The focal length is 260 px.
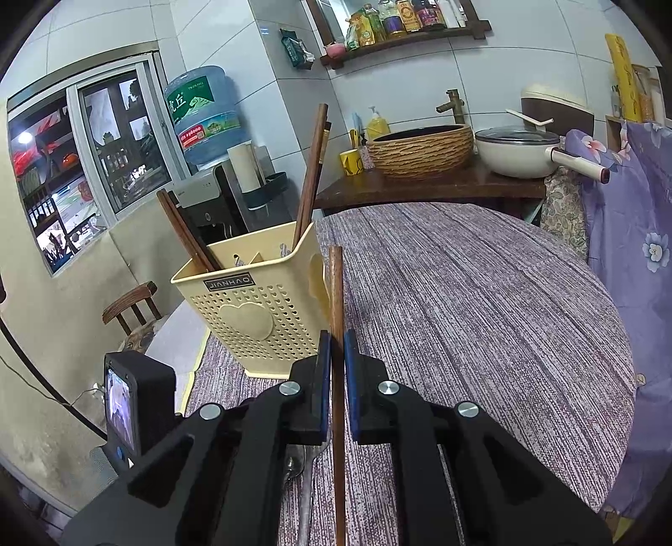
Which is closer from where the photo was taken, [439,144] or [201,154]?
[439,144]

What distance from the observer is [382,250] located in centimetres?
45.3

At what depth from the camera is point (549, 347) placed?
191mm

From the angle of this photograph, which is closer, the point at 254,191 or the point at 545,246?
the point at 545,246

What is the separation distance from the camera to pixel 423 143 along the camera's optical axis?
0.640 meters

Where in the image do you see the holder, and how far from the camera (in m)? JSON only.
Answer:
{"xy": [256, 311], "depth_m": 0.212}

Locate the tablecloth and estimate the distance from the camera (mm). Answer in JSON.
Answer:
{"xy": [483, 315], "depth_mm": 264}

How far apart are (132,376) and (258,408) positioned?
97mm

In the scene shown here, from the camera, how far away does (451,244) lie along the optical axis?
403 millimetres

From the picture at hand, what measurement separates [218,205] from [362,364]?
88.0 centimetres

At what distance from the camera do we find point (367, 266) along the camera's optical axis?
0.425m

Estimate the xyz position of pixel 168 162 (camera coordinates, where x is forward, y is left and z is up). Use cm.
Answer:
(88.9, 73.5, 48.1)

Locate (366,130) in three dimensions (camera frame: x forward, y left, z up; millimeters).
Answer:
(1018, -138, 626)

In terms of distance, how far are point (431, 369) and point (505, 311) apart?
0.390 feet

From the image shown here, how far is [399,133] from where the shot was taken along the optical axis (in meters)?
0.916

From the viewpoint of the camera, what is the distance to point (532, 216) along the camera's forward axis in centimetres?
56.9

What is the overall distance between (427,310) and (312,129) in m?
0.888

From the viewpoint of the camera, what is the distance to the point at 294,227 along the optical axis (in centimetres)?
23.6

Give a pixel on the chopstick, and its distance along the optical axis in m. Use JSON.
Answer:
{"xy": [336, 303], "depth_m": 0.137}

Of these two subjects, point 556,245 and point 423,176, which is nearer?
point 556,245
